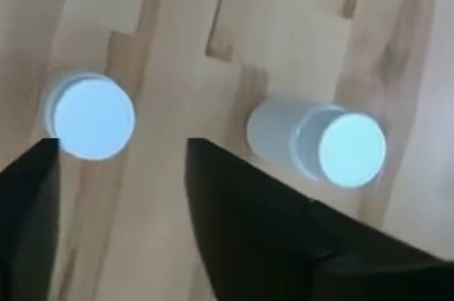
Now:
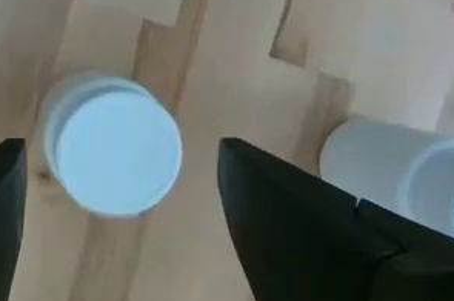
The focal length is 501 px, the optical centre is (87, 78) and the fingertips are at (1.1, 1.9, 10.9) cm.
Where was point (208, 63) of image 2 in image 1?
[160, 61]
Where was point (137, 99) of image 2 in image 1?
[103, 84]
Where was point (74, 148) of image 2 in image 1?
[66, 116]
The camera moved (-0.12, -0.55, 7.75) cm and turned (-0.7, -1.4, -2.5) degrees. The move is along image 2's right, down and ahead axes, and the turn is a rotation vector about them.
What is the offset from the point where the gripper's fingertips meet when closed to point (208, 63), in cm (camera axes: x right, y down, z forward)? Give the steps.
Same point in image 1: (160, 61)
Lens distortion: small
Corrected for the turn = (160, 61) rotated by (0.7, 1.4, 2.5) degrees = (173, 58)
Parallax in x = 173 - 208 = -35 px
Pixels from centre = 173 - 87 = 86 px
Depth = (focal length * move right - pixels from centre * move ahead) / parallax = (501 * (-0.12) - 86 * 7.75) / (-35) = (-60.12 - 666.5) / (-35) = -726.62 / (-35) = 20.8 cm
Right of the camera = (x - centre x) * depth / focal length = (208 - 87) * 20.8 / 501 = 5.0 cm
Down from the camera = (y - centre y) * depth / focal length = (63 - 78) * 20.8 / 501 = -0.6 cm
From the fingertips = (right, down, depth) - fingertips = (5.0, -0.6, 20.8) - (1.1, 1.9, 10.9) = (3.9, -2.5, 9.9) cm
Between the fingers? no
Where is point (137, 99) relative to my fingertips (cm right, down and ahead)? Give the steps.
Same point in image 1: (103, 84)
Lens distortion: small
Corrected for the turn = (103, 84) rotated by (0.7, 1.4, 2.5) degrees = (115, 79)
Parallax in x = 115 - 137 = -22 px
Pixels from centre = 115 - 87 = 28 px
Depth = (focal length * move right - pixels from centre * move ahead) / parallax = (501 * (-0.12) - 28 * 7.75) / (-22) = (-60.12 - 217) / (-22) = -277.12 / (-22) = 12.6 cm
Right of the camera = (x - centre x) * depth / focal length = (137 - 87) * 12.6 / 501 = 1.3 cm
Down from the camera = (y - centre y) * depth / focal length = (99 - 78) * 12.6 / 501 = 0.5 cm
From the fingertips = (right, down, depth) - fingertips = (1.3, 0.5, 12.6) - (1.1, 1.9, 10.9) = (0.2, -1.4, 1.7) cm
Between the fingers? no
